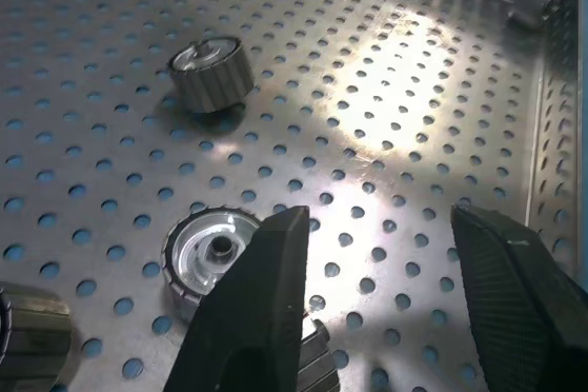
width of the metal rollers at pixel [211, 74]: 0.032 metres
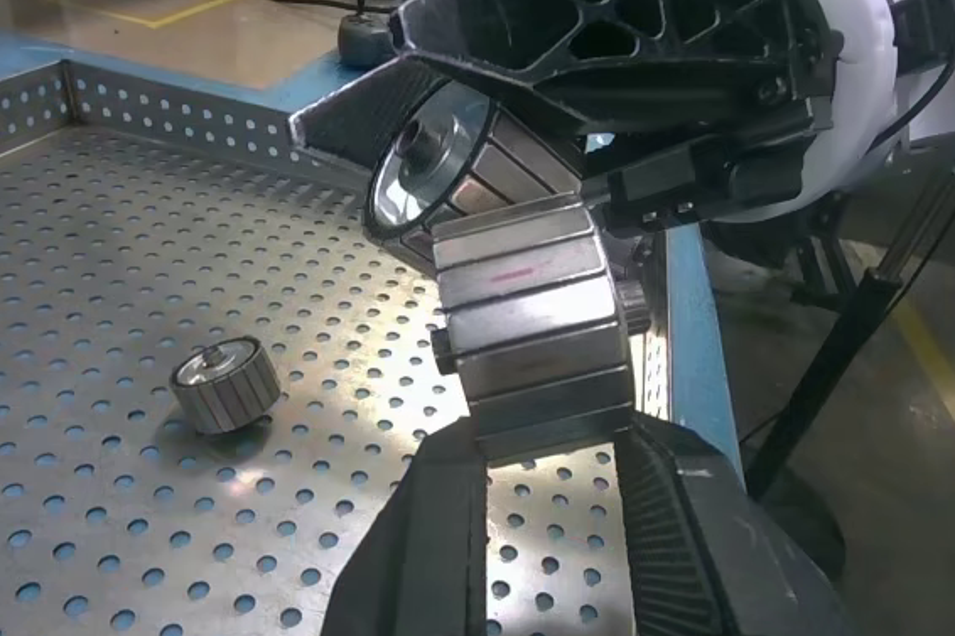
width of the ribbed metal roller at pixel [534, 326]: 0.027 metres
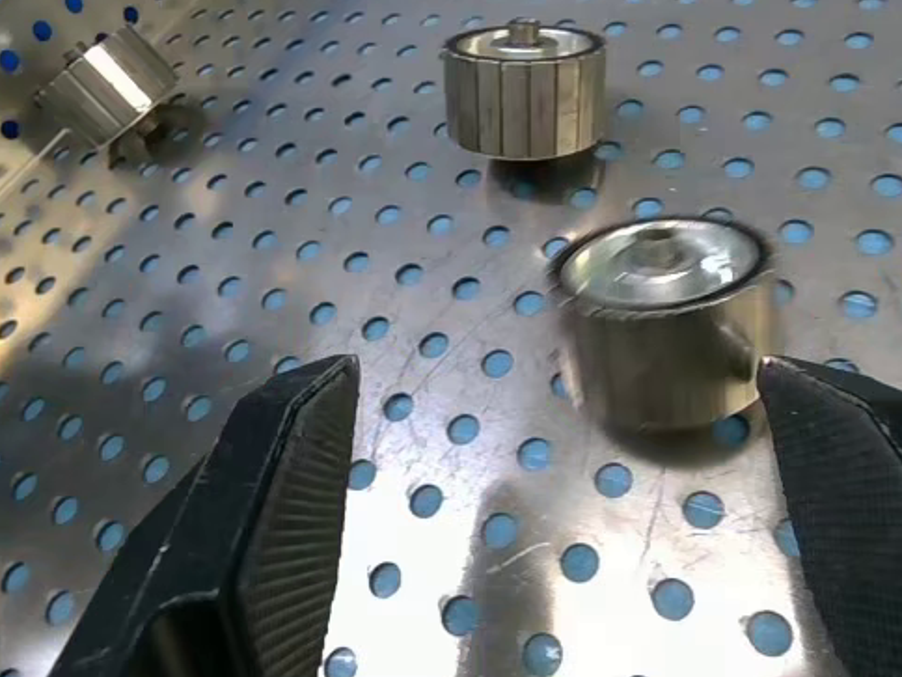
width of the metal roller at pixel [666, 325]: 0.035 metres
